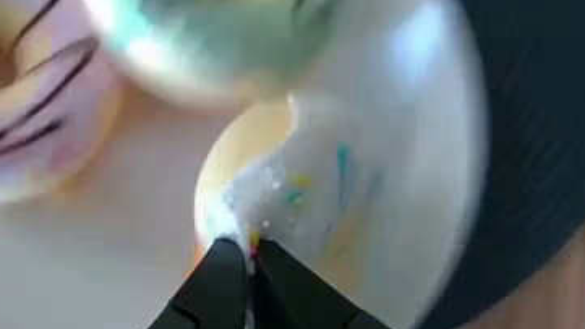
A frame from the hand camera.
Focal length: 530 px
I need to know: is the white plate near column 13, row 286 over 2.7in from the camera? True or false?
true

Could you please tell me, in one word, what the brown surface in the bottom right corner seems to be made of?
Wood

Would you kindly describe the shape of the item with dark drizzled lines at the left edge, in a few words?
A round ring

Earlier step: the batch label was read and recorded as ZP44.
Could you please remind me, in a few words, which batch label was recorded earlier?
Batch label ZP44

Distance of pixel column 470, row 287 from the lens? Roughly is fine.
approx. 7in

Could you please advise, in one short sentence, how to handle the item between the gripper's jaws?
Hold it gently so that the icing and sprinkles aren't smudged.

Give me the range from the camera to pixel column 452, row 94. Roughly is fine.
approx. 8in

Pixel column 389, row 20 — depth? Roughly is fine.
approx. 8in

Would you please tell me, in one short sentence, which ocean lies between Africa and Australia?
The Indian Ocean lies between Africa and Australia.

